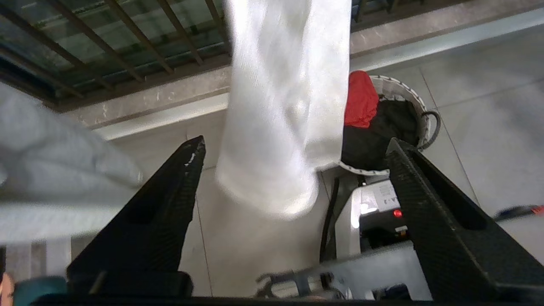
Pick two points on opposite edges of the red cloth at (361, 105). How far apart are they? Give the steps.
Real size ≈ 18.8 cm
Edges: (359, 127), (366, 72)
Apparent size = sqrt((366 - 359)^2 + (127 - 72)^2) = 55 px
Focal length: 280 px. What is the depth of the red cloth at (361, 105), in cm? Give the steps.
Distance = focal length * real size / apparent size = 280 * 18.8 / 55 = 95.7 cm
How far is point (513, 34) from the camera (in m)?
1.210
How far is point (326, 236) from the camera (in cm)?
103.6
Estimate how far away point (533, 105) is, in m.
1.169
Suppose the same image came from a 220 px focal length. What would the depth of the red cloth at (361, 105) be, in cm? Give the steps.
Distance = focal length * real size / apparent size = 220 * 18.8 / 55 = 75.2 cm
